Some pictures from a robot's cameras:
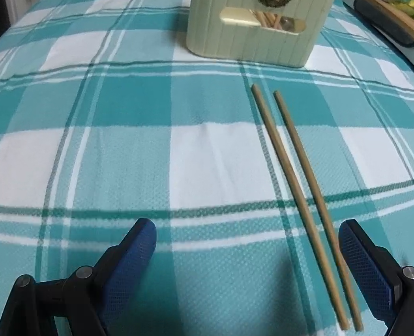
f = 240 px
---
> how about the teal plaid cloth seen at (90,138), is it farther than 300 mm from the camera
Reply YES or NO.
NO
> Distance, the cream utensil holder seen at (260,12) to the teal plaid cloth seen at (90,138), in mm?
211 mm
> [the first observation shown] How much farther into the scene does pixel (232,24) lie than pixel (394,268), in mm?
159 mm
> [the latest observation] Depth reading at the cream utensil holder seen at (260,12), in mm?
220 mm
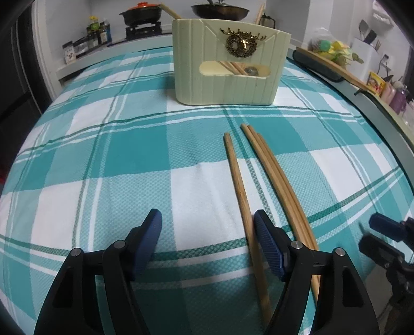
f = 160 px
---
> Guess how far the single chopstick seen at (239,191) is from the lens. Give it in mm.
133 mm
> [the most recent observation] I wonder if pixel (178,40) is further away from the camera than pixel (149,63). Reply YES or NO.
NO
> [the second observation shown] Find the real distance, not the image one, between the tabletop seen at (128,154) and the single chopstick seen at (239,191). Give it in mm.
116 mm
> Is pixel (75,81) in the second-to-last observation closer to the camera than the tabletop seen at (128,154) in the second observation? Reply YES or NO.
NO
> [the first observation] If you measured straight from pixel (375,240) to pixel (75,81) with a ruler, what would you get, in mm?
317 mm
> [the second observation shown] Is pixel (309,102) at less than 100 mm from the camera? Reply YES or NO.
NO
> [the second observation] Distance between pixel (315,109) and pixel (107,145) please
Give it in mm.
342 mm
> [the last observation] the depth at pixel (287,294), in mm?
40 mm
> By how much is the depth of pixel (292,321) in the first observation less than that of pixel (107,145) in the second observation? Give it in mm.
42 mm
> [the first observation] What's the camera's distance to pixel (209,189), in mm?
170 mm
